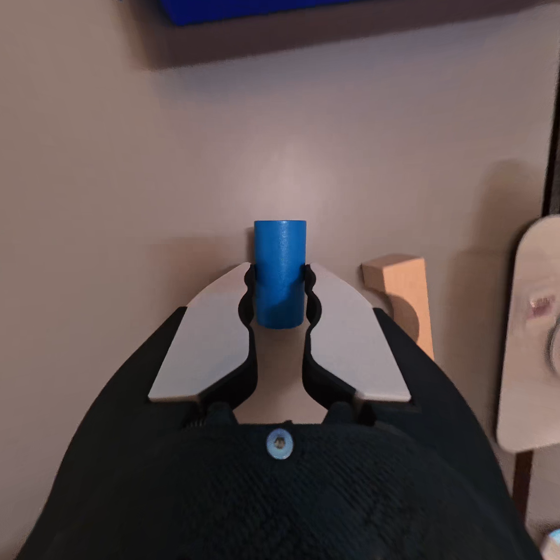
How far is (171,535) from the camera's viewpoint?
0.039m

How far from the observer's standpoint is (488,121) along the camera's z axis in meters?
0.170

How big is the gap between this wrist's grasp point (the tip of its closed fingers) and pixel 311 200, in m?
0.056

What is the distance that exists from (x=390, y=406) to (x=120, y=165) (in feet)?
0.600

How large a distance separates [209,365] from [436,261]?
190mm

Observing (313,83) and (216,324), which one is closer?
(216,324)

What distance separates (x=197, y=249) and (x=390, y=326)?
127 mm

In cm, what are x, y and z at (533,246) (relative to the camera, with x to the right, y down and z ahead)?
(20.5, -2.7, 19.0)

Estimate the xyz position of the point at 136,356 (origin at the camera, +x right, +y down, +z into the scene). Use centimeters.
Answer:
(-4.5, 2.4, 7.3)

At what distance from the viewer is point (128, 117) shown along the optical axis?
0.458ft

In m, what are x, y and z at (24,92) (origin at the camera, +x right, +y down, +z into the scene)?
(-0.142, -0.104, 0.130)

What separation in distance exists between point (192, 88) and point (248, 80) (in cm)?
3.4

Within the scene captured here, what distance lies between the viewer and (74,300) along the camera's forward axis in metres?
0.155

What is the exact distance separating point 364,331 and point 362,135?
0.467 feet

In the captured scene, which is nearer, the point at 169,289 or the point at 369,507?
the point at 369,507

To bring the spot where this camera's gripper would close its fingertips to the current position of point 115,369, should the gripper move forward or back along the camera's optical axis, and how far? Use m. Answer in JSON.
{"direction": "forward", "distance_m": 0.023}

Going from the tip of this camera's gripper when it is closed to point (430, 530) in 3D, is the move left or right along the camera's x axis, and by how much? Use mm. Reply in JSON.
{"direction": "right", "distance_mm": 25}

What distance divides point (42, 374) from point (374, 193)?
0.264 meters

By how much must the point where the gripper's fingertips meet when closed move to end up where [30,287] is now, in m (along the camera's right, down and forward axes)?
(-0.159, 0.012, 0.005)

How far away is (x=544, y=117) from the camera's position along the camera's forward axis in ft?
0.573

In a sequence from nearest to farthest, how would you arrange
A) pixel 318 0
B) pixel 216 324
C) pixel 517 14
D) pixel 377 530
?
pixel 377 530 < pixel 216 324 < pixel 318 0 < pixel 517 14

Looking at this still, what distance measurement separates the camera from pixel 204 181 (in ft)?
0.500

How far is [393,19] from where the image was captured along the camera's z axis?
149mm

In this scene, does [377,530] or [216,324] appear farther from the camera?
[216,324]

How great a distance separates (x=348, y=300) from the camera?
0.098 metres

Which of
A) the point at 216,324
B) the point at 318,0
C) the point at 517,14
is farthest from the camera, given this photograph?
the point at 517,14

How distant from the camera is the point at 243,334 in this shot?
3.20 inches
